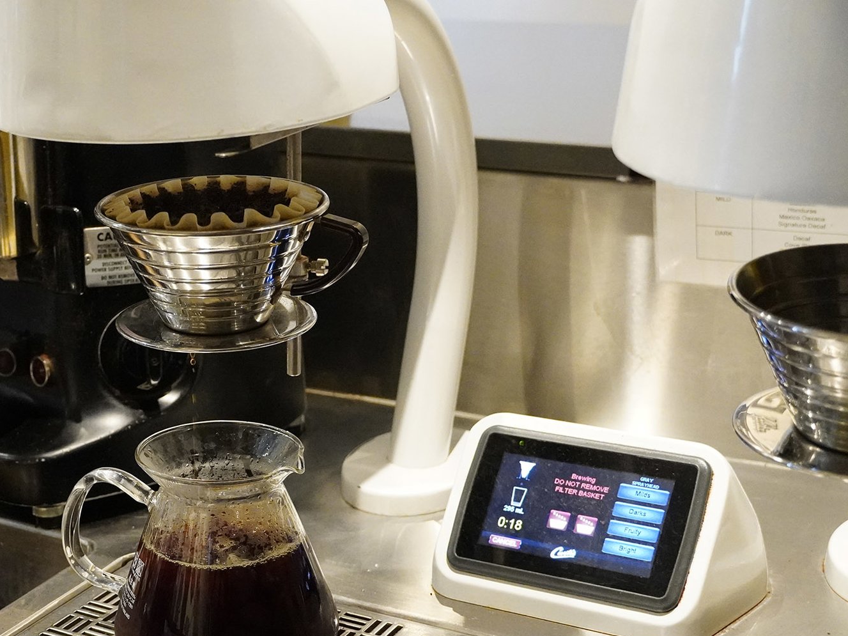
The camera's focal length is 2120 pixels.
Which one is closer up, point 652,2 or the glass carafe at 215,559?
point 652,2
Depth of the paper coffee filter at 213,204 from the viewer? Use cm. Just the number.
106.5
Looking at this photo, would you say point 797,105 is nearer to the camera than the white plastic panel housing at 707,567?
Yes
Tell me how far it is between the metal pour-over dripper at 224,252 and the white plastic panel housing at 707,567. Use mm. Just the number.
331
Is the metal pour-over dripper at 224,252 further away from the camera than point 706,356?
No
